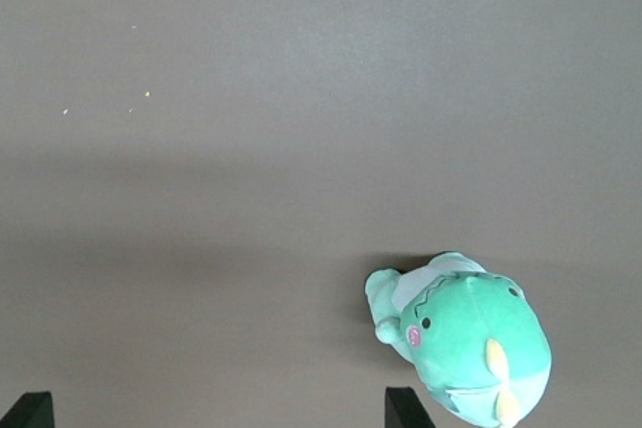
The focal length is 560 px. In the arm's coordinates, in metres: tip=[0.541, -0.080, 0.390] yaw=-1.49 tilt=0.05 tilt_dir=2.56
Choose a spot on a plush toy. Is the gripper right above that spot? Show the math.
Plush toy: pixel (461, 322)
Going straight down, the gripper lands at: (255, 193)
Error right in the image ~ 0.149 m
Error up in the image ~ -0.067 m
Image right, in the arm's axes = (cos(yaw), sin(yaw)) = (cos(-1.49), sin(-1.49)) = (0.081, -0.997)
Image up, in the arm's axes = (-sin(yaw), cos(yaw)) = (0.997, 0.081)
Move = error right * image right + error up * image up = 0.149 * (0.081, -0.997) + (-0.067) * (0.997, 0.081) = (-0.055, -0.154) m
Goal = tip + move = (0.541, -0.080) + (-0.055, -0.154) = (0.486, -0.234) m
Length of the move = sqrt((-0.055)**2 + (-0.154)**2) = 0.164 m
Lined up (within 0.02 m)? 0.164 >= 0.02, so no
